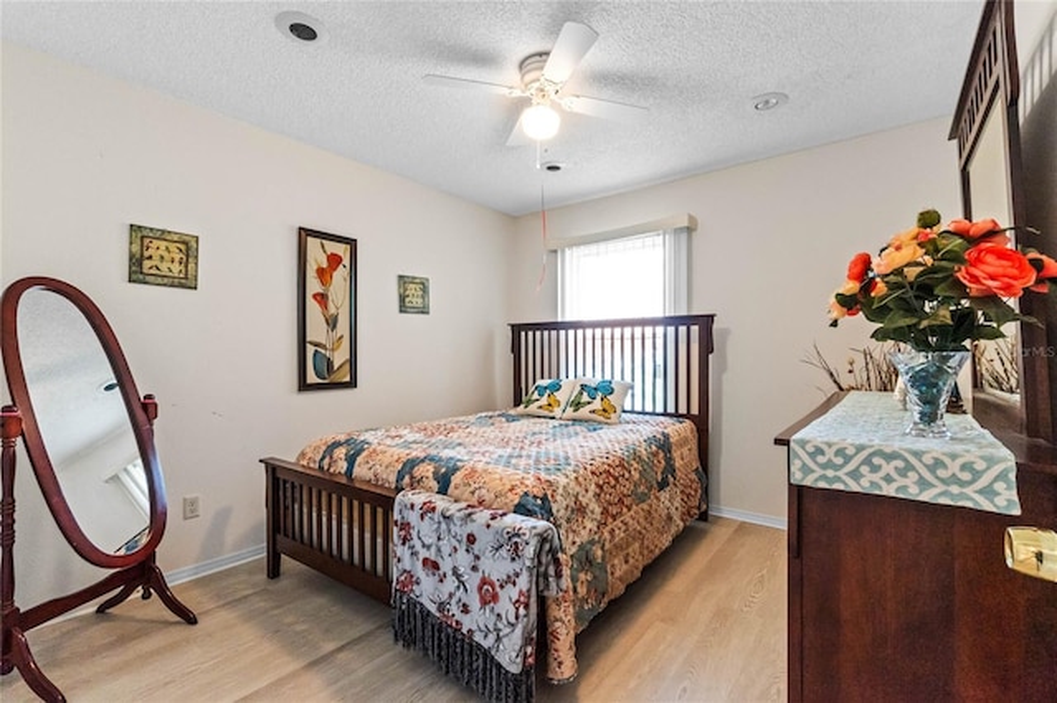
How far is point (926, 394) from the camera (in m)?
0.934
